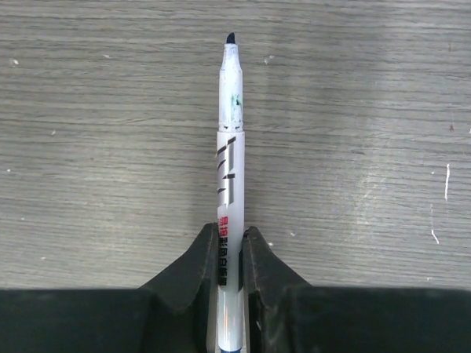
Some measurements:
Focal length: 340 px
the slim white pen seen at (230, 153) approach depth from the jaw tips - 0.011 m
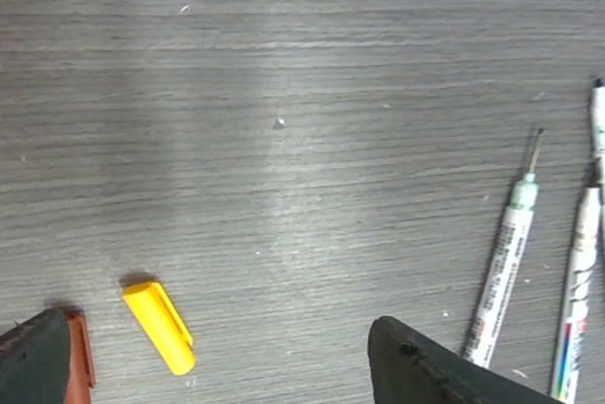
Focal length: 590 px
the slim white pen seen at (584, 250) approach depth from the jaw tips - 0.094 m
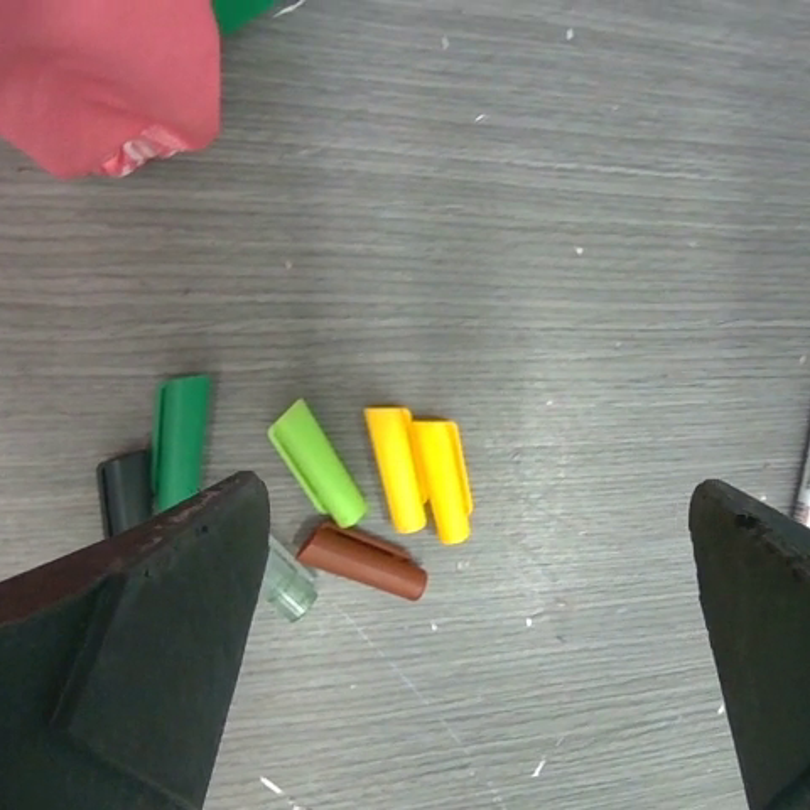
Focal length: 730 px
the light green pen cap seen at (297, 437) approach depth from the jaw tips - 0.051 m
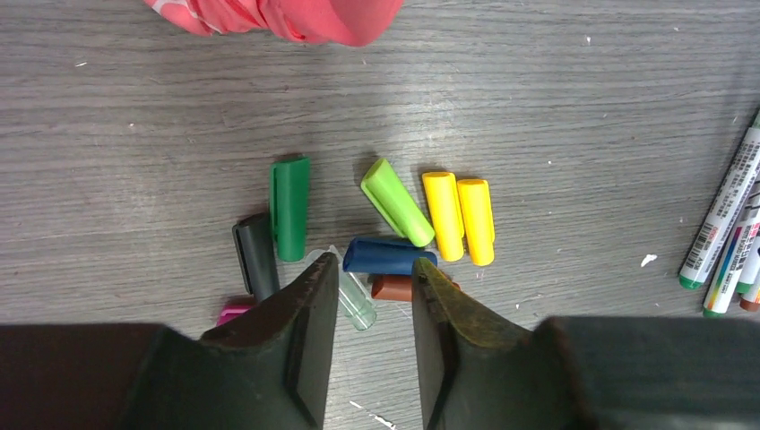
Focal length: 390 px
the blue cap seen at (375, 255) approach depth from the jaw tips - 0.009 m
